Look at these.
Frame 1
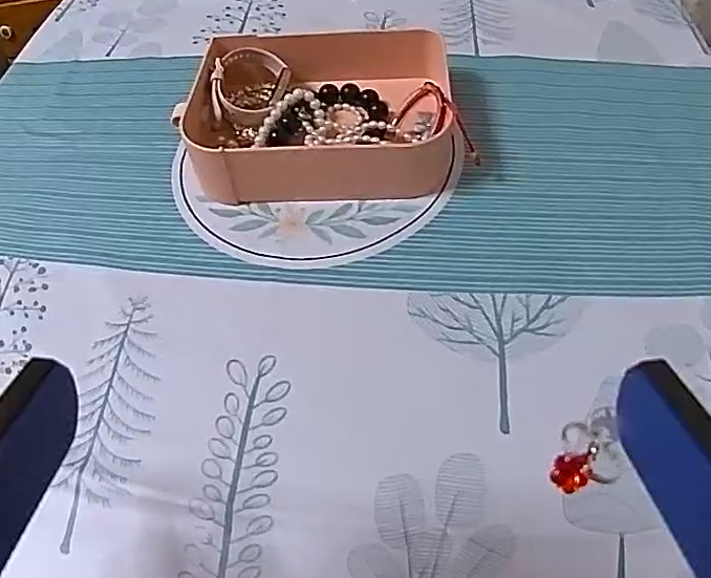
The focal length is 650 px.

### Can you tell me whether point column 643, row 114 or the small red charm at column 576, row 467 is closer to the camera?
It's the small red charm at column 576, row 467.

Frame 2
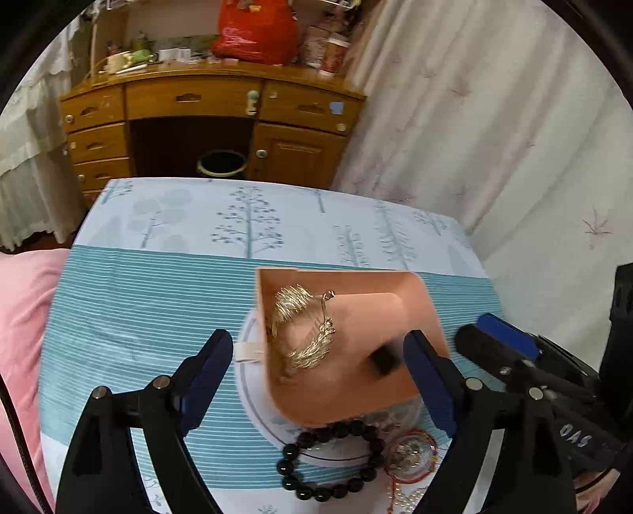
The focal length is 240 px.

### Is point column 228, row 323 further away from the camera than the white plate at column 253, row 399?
Yes.

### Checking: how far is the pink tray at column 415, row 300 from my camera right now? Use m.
About 0.26 m.

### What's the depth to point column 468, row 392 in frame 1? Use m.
The camera is 0.33 m from point column 468, row 392 in frame 1.

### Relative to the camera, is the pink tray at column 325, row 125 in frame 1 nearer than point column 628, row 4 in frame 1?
Yes.

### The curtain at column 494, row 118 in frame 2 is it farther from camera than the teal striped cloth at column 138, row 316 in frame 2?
Yes.

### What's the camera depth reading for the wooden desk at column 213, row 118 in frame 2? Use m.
Somewhere near 0.66 m.

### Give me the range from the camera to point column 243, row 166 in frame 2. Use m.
1.02 m.

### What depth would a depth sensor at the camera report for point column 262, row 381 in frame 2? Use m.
Around 0.19 m.

